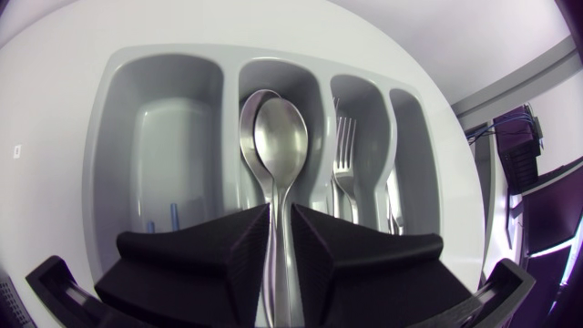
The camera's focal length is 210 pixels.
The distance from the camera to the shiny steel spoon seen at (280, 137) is 5.3 in.
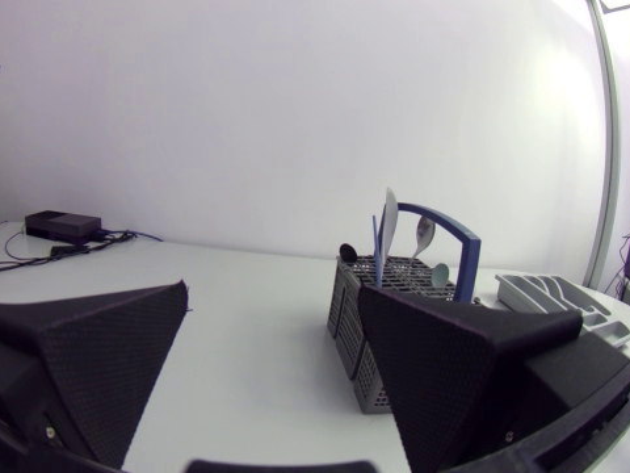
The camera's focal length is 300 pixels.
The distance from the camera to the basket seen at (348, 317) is 15.0 in.
